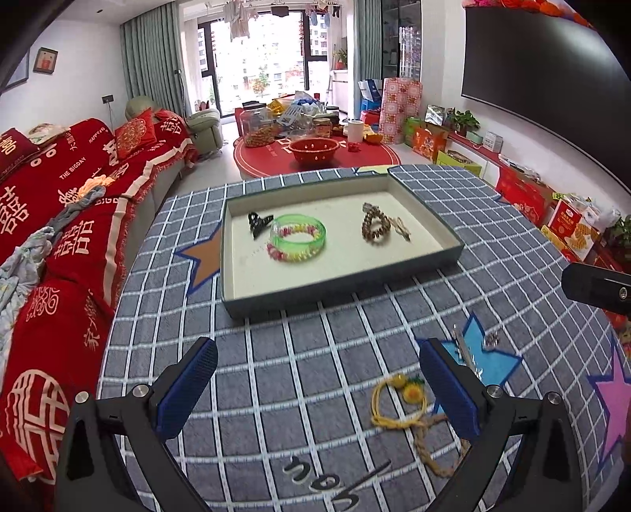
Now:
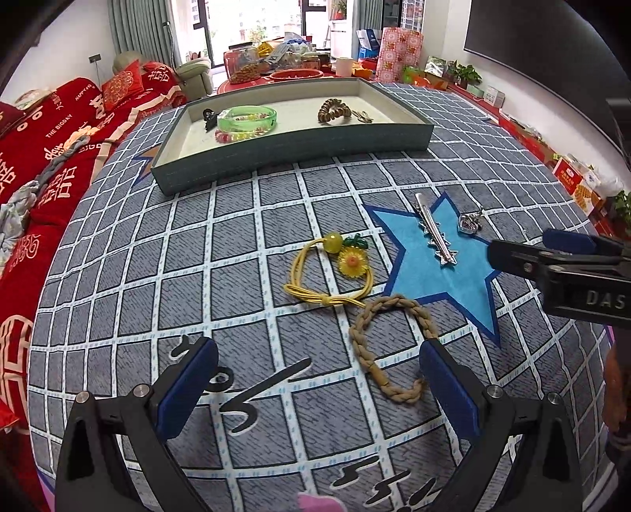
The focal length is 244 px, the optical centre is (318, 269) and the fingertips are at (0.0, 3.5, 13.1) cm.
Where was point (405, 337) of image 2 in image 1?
[446, 437]
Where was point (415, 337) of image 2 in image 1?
[453, 436]
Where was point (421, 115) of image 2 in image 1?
[453, 231]
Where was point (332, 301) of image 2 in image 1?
[403, 425]
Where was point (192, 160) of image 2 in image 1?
[265, 298]
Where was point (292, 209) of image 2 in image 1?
[361, 348]
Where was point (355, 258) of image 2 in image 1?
[415, 390]
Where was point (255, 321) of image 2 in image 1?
[350, 441]
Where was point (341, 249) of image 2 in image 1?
[405, 384]
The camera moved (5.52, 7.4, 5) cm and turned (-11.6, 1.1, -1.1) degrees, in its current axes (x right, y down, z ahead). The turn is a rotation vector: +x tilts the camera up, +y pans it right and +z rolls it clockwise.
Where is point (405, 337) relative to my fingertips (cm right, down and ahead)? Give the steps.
Same point in image 1: (446, 437)
Lens distortion: too large to triangulate
Depth ≈ 12.6 cm
Right of the camera ≈ 4.8 cm
Down from the camera ≈ 3.8 cm
From the fingertips = (right, down, depth) − fingertips = (4.8, 3.8, 12.6) − (0.0, 3.5, 13.1) = (4.8, 0.3, -0.5) cm
If I closed now, would that point be between the fingertips? maybe
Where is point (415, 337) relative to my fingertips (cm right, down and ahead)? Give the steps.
Same point in image 1: (453, 436)
Lens distortion: too large to triangulate
Depth ≈ 12.6 cm
Right of the camera ≈ 5.5 cm
Down from the camera ≈ 3.8 cm
From the fingertips = (right, down, depth) − fingertips = (5.5, 3.8, 12.6) − (0.0, 3.5, 13.1) = (5.5, 0.3, -0.5) cm
If I closed now, would that point be between the fingertips? no
